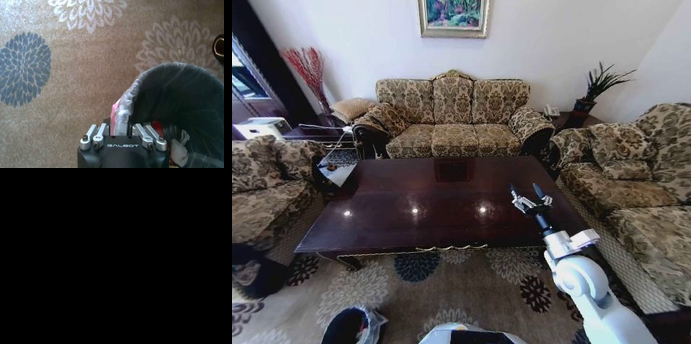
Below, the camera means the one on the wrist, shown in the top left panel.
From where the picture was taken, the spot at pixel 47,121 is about 465 mm away.
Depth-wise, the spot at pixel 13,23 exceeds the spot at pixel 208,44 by 94 mm.
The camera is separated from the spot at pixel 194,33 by 494 mm.
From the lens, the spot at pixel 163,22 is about 555 mm away.
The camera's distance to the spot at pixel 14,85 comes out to 502 mm.
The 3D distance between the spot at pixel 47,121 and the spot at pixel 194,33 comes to 684 mm.
